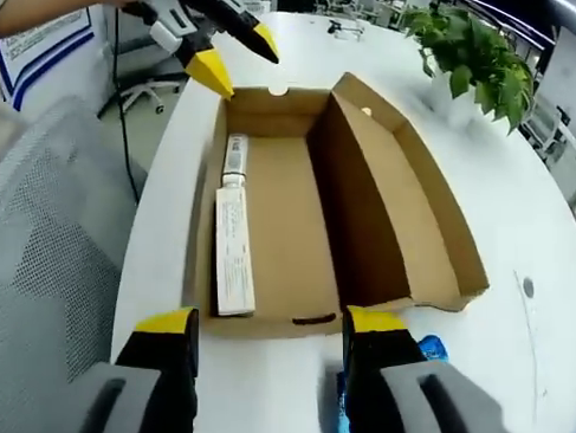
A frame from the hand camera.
Given point 353,38 and point 138,56, the farther one from the lens is point 138,56.
The distance between the lens and point 198,211 is 28.8 cm.
Looking through the camera, point 348,79 is about 30.9 cm away.
The z-distance from the camera to point 407,149 is 36.4 cm.
The distance from the camera to point 82,83 comes out to 118.1 cm.
Looking through the camera, point 284,349 is about 21.1 cm away.
Straight-line distance, point 138,56 to point 284,349: 216.0 cm.
